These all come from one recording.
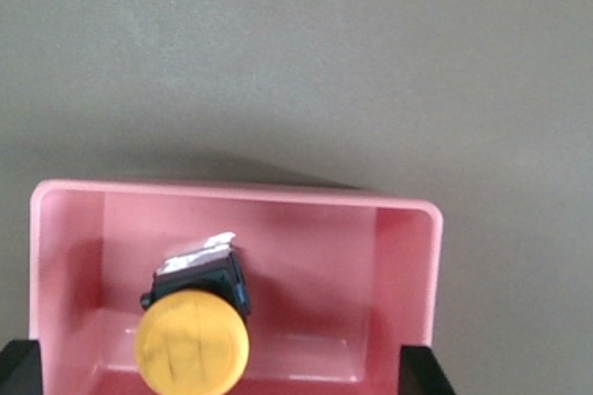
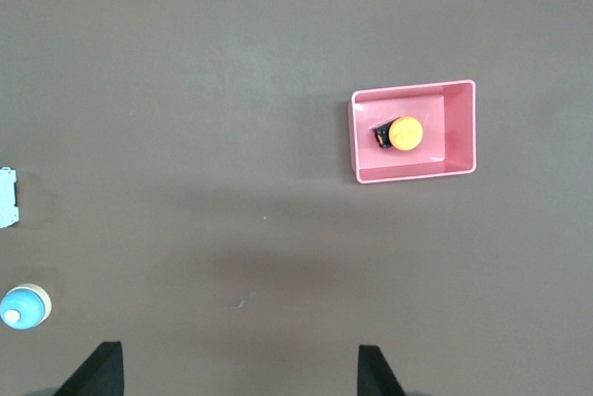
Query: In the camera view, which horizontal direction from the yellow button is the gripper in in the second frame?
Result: left
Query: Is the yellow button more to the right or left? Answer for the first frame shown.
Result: left
